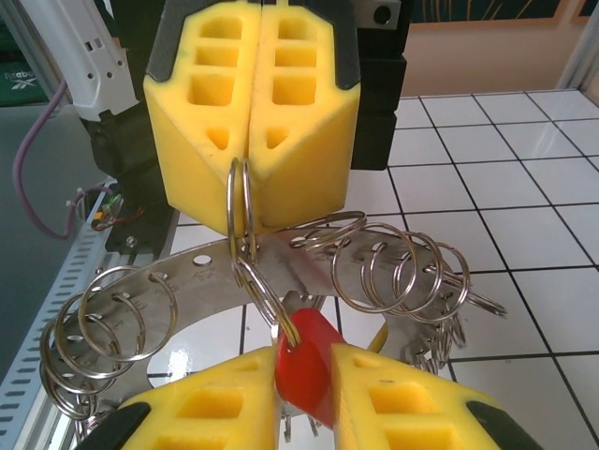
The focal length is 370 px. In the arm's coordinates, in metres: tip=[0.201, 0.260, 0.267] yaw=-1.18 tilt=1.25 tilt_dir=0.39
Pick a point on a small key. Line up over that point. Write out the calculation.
Small key: pixel (307, 361)
Where the gripper would land: (307, 365)
Gap right in the picture ≈ 0.000 m
Gap up in the picture ≈ -0.003 m
Picture right, in the arm's axes = (cos(yaw), sin(yaw)) = (cos(-1.18), sin(-1.18)) = (0.381, -0.925)
Picture up, in the arm's axes = (-sin(yaw), cos(yaw)) = (0.925, 0.381)
Move = gap right · picture right + gap up · picture up = 0.000 · (0.381, -0.925) + (-0.003) · (0.925, 0.381) = (-0.003, -0.001) m
Goal = tip + move = (0.201, 0.260) + (-0.003, -0.001) = (0.198, 0.259) m
Distance to move = √((-0.003)² + (-0.001)²) = 0.003 m
Already lined up (within 0.02 m)? 0.003 < 0.02, so yes
